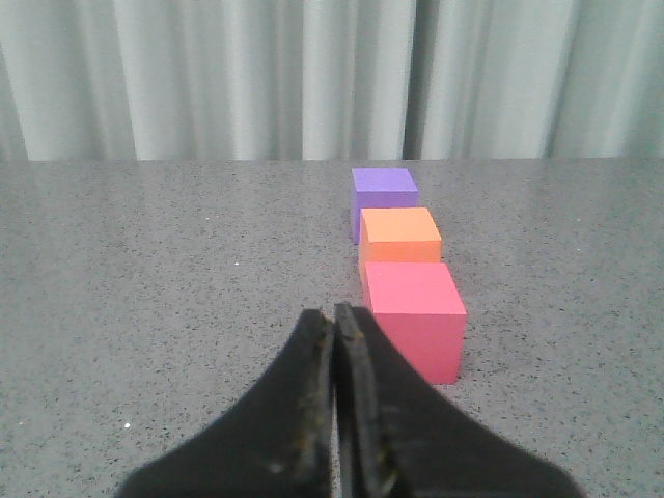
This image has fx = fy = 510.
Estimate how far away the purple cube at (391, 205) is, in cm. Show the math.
Physical size: about 6.5 cm
Edges: (351, 205), (416, 205)
Size in pixels = 416 - 351 = 65 px
Distance from the camera = focal length * physical size / size in pixels = 510 * 6.5 / 65 = 51.0 cm
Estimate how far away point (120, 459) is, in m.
0.294
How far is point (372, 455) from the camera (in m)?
0.071
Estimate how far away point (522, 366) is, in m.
0.368
